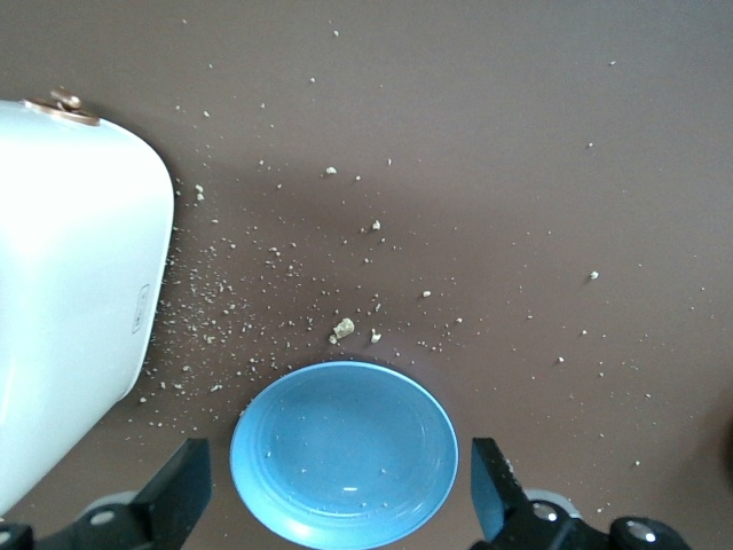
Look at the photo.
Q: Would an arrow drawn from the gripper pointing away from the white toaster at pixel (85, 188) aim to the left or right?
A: right
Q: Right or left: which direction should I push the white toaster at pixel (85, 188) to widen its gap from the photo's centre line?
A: left
